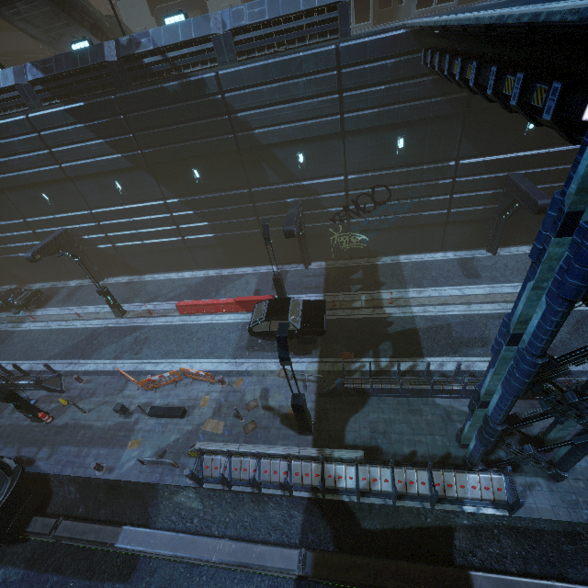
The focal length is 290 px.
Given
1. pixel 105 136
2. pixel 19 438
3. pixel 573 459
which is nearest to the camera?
pixel 573 459

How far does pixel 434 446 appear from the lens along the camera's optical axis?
1118cm

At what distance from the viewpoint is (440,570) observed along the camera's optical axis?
29.3 ft

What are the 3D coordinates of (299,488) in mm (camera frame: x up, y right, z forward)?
(-7115, 219, 10766)

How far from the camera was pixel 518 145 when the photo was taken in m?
15.3

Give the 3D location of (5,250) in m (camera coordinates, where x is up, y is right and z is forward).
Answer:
(3.64, -24.12, 24.55)

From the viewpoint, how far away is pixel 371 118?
15094 mm

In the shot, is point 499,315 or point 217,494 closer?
point 217,494

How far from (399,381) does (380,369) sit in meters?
1.88

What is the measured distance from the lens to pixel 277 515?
433 inches

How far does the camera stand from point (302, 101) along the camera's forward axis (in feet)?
49.3

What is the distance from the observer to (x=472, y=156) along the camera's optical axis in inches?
634

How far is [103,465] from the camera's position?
1290 centimetres

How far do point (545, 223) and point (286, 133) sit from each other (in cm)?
1404

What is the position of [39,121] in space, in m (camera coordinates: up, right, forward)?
(10.09, -14.88, 17.22)

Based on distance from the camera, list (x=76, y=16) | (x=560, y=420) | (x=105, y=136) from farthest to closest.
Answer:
(x=76, y=16) → (x=105, y=136) → (x=560, y=420)

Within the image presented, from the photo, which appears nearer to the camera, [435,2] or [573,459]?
[573,459]

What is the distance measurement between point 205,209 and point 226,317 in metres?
7.43

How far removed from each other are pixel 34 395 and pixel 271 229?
17042 mm

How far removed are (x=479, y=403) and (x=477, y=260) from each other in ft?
41.7

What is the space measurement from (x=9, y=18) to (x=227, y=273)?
70.2ft

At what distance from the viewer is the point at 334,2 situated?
12.8m

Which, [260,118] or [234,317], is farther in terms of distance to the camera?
[234,317]
